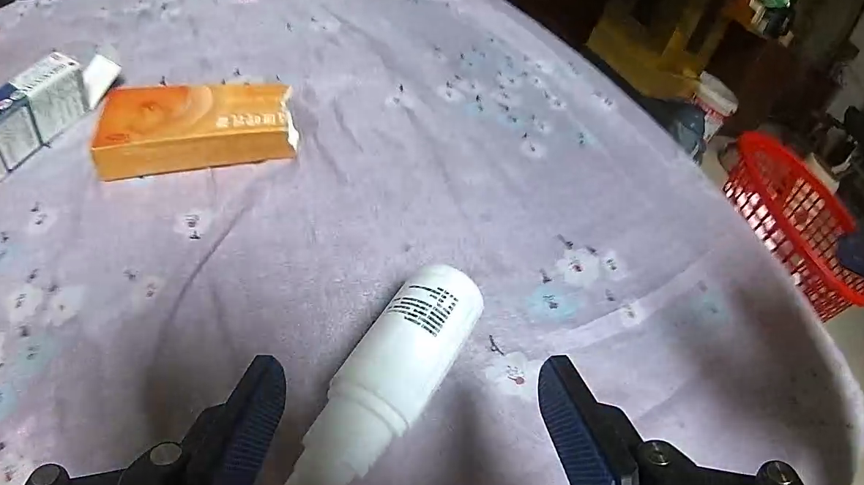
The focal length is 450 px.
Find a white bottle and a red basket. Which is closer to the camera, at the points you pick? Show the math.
White bottle: at (380, 390), depth ≈ 12.7 cm
Red basket: at (775, 172), depth ≈ 37.0 cm
Compare the depths: 12.7 < 37.0
Answer: white bottle
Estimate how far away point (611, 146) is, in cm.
29.3
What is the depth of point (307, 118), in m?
0.243
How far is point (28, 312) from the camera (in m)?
0.133
